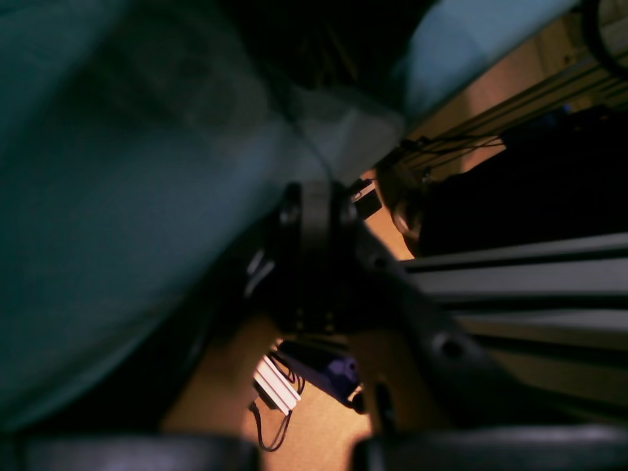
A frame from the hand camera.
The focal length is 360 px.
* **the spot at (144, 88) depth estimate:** 0.213 m
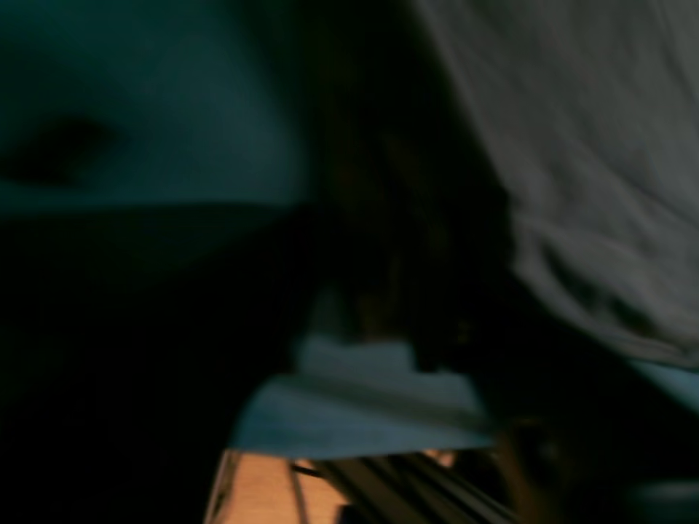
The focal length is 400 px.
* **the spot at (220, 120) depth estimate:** 0.097 m
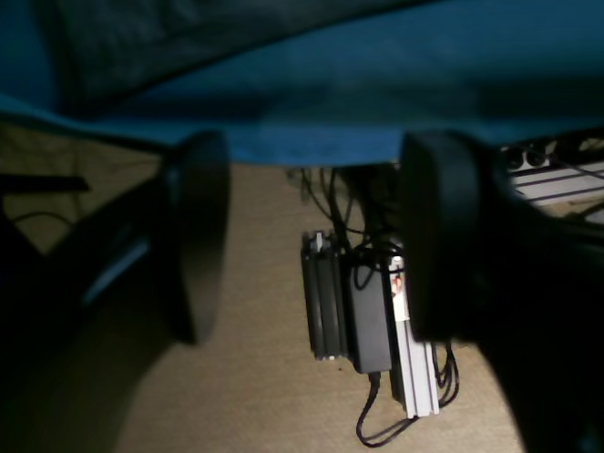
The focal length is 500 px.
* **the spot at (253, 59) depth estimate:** 0.177 m
